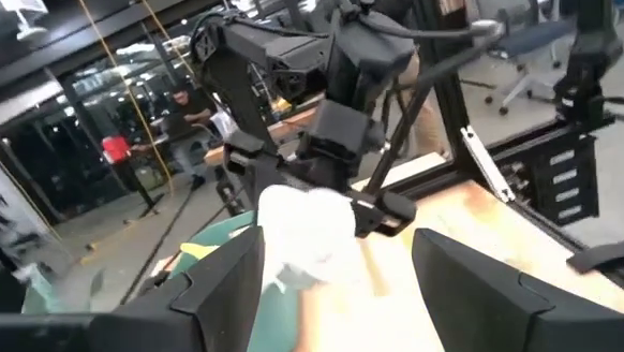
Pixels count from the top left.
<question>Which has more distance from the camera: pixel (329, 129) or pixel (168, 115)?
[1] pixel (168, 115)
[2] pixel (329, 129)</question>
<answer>1</answer>
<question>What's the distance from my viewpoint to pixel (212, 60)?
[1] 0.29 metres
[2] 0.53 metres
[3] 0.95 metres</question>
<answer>2</answer>
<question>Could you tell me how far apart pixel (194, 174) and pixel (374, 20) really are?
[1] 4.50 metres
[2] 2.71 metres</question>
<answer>1</answer>
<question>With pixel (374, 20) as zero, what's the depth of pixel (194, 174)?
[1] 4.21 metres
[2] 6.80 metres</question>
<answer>1</answer>
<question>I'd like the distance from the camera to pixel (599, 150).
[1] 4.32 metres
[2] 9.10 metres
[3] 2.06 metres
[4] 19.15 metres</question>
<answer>3</answer>
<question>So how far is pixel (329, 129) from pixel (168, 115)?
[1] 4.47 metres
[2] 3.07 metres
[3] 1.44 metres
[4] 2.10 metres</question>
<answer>1</answer>
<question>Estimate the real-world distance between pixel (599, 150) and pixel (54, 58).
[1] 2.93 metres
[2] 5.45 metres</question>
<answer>2</answer>
